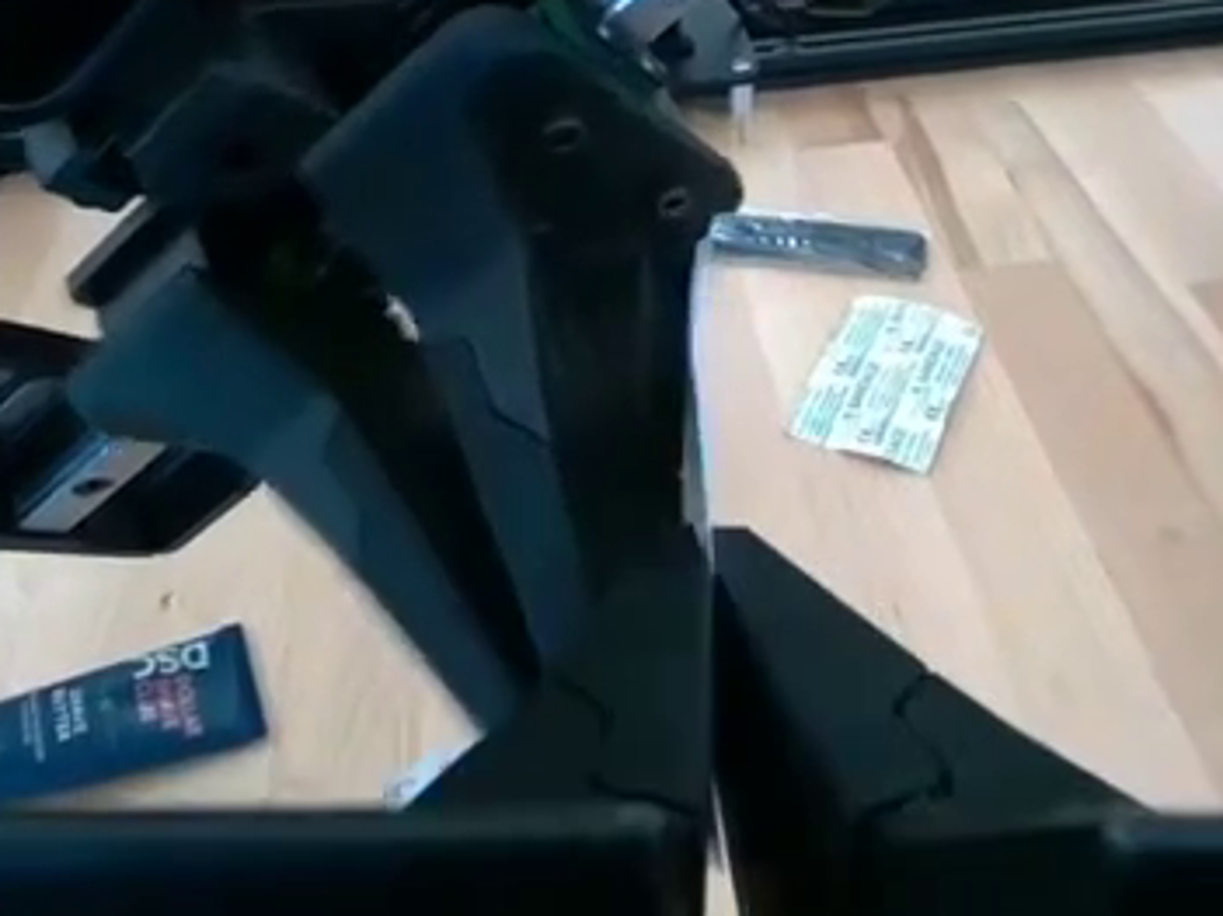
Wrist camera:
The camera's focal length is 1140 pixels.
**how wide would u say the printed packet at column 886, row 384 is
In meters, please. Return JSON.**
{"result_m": 0.055}

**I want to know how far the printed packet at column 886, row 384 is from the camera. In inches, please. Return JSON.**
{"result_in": 17.7}

